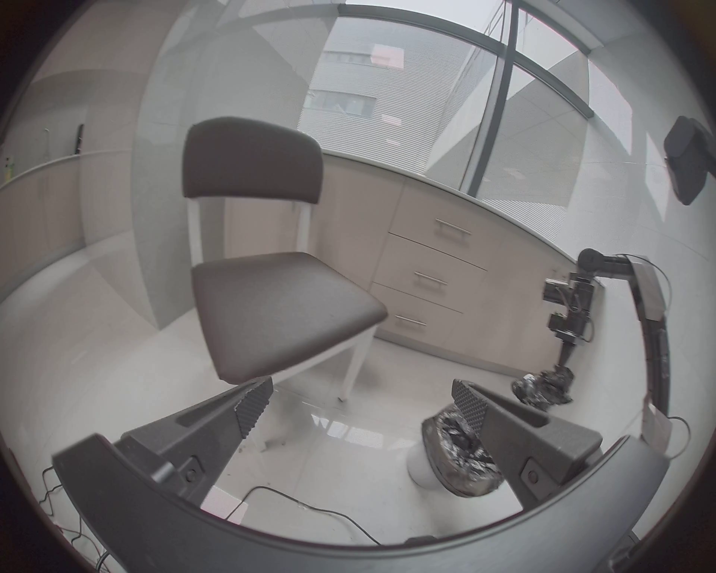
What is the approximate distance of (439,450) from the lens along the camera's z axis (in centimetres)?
35.8

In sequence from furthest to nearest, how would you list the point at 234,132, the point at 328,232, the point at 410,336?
the point at 410,336 → the point at 328,232 → the point at 234,132

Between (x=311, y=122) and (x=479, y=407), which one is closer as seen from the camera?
(x=479, y=407)

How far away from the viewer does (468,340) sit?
88.4cm

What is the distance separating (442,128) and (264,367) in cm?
140.6

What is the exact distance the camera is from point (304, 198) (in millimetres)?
554

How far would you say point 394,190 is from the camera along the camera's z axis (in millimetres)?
669

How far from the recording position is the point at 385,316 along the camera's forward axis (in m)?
0.455

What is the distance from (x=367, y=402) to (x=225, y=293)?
2.078 ft

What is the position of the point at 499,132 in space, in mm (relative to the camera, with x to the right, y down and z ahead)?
(850, -924, 803)

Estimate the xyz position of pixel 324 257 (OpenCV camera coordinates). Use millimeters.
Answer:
(-147, -124, 836)

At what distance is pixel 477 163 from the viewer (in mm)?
884

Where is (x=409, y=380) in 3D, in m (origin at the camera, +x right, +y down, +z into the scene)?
(0.235, 0.438, 0.828)

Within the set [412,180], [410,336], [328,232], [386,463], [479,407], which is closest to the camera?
[479,407]

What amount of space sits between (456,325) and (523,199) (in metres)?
0.974

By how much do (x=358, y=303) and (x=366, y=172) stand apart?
51.6 centimetres

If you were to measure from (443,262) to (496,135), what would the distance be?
0.896 metres

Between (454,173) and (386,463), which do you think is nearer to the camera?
(386,463)

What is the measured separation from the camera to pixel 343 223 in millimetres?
758

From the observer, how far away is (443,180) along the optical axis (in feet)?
3.411

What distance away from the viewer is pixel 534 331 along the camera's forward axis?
0.788 m

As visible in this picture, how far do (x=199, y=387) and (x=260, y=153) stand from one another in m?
0.760

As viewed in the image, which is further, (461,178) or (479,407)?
(461,178)
